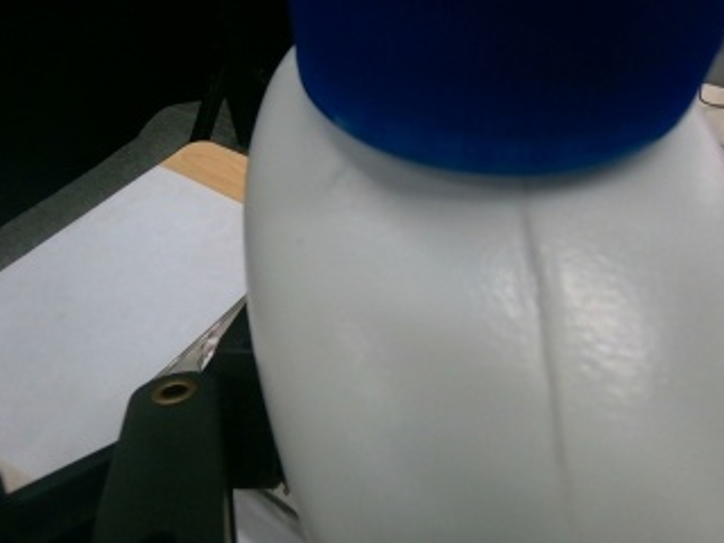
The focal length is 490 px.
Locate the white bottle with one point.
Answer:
(503, 363)

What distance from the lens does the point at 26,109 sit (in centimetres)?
134.0

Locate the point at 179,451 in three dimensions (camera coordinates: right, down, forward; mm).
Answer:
(-24, 24, 67)

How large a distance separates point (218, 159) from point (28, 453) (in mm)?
339

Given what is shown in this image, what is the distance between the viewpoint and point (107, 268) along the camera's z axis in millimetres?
450

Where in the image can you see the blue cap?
(510,69)

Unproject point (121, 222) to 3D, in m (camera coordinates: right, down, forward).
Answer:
(-0.230, -0.047, 0.488)

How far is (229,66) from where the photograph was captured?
1404 millimetres

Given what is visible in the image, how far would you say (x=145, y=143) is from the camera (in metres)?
1.688

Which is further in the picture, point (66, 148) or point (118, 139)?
point (118, 139)

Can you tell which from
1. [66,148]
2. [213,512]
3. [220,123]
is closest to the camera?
[213,512]

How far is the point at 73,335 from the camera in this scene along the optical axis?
1.324 ft

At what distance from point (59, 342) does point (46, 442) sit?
83mm

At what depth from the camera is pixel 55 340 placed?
0.402 m

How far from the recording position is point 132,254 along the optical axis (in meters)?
0.459

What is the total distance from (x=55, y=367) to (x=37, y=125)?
4.171 feet

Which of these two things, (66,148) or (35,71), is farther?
(66,148)

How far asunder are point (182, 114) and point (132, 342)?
5.182 feet

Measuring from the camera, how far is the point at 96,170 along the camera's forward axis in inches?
63.47
